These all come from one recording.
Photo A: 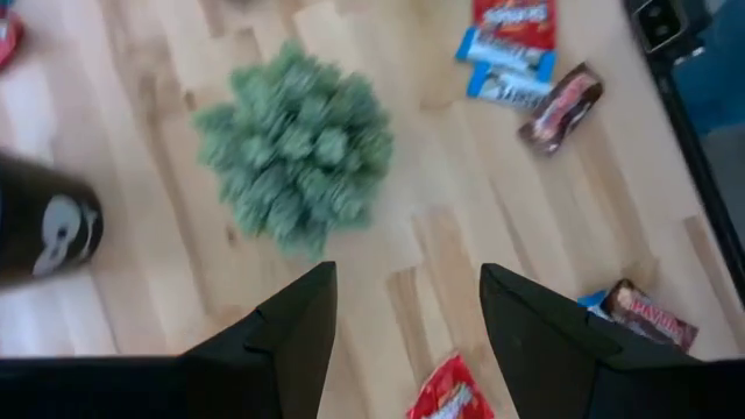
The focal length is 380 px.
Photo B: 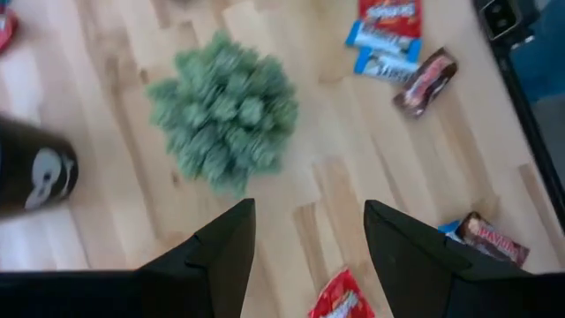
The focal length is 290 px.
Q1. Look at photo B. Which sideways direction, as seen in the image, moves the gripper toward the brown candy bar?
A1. right

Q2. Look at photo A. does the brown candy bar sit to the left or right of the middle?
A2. right

